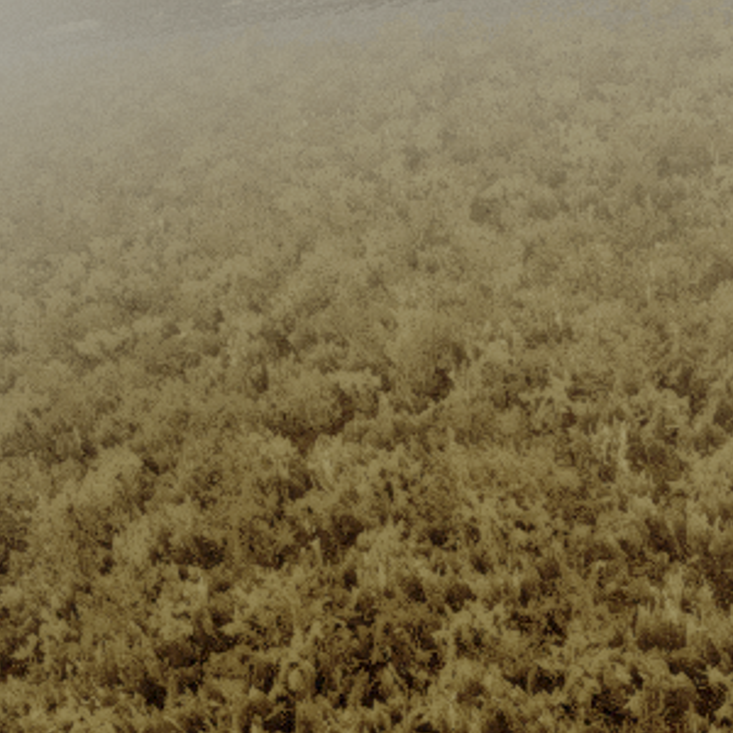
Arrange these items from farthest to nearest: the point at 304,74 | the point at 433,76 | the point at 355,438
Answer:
the point at 304,74 → the point at 433,76 → the point at 355,438

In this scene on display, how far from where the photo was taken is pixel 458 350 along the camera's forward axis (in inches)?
298

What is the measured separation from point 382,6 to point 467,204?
12014 millimetres

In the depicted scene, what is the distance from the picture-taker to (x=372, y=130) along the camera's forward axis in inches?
510

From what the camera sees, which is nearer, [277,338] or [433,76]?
[277,338]

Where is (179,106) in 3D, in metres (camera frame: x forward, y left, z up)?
(17.24, 4.36, 6.10)

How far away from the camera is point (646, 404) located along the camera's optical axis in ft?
21.0

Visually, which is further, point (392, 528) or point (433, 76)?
point (433, 76)

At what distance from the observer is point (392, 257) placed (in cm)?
922

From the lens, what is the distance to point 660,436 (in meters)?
6.45

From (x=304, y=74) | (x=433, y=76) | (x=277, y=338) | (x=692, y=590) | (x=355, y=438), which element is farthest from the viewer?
(x=304, y=74)

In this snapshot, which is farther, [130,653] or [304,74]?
[304,74]

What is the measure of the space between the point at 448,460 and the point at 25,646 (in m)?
3.54

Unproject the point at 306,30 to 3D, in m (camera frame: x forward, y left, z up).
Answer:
(20.05, 1.59, 9.00)

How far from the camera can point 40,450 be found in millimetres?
7800

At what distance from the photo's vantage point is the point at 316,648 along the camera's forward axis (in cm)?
509

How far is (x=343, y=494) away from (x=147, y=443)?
1.90 m

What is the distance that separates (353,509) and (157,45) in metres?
24.0

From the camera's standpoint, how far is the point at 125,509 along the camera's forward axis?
677 centimetres

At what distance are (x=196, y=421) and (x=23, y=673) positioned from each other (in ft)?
8.14

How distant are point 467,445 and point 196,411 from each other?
8.05ft

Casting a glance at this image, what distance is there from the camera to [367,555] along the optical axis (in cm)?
568

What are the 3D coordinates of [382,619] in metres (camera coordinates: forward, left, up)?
(5.05, -0.04, -1.48)
